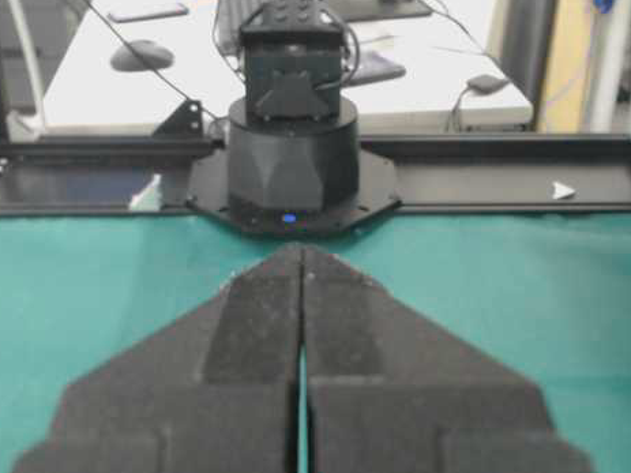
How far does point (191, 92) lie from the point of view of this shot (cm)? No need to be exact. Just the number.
111
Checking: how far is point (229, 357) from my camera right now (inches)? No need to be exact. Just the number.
4
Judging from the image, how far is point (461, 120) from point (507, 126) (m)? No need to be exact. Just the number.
0.06
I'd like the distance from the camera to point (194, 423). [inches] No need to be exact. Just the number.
3
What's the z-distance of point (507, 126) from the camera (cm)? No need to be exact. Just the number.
113
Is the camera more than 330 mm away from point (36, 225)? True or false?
true
